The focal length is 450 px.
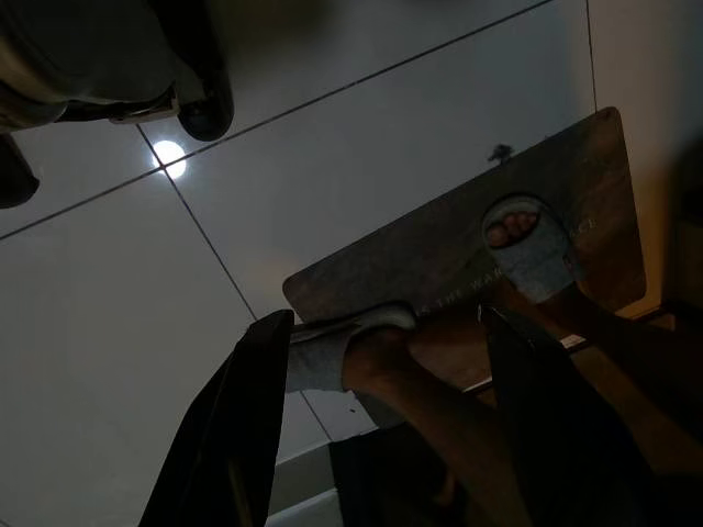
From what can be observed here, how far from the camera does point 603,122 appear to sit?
2.108 feet

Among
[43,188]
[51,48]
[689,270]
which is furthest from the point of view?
[689,270]

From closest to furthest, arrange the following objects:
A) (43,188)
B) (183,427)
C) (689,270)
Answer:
(183,427) → (43,188) → (689,270)

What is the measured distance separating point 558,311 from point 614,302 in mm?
204

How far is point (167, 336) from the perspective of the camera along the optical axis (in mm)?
650

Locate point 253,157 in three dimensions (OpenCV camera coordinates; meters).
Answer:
(-0.125, -0.125, 0.565)

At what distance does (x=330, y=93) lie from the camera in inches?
21.66

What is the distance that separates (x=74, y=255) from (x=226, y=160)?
238 millimetres

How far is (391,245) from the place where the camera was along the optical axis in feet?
2.147

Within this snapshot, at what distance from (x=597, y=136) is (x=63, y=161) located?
721 mm

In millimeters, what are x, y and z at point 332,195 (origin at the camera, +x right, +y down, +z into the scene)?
(-26, -81, 606)

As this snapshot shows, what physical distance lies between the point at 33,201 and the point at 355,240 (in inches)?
16.16

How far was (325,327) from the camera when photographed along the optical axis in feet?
2.247

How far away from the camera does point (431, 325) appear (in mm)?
725

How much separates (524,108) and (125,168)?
0.527 m

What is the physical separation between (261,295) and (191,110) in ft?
0.910

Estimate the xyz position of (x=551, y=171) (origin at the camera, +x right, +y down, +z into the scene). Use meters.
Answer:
(0.298, -0.124, 0.657)

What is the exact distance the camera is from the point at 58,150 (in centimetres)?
52.3

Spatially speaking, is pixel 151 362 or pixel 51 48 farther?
pixel 151 362

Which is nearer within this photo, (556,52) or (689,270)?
(556,52)

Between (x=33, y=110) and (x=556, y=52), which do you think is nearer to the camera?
(x=33, y=110)

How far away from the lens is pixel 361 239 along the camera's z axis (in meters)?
0.642

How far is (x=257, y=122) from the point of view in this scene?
54.7 centimetres
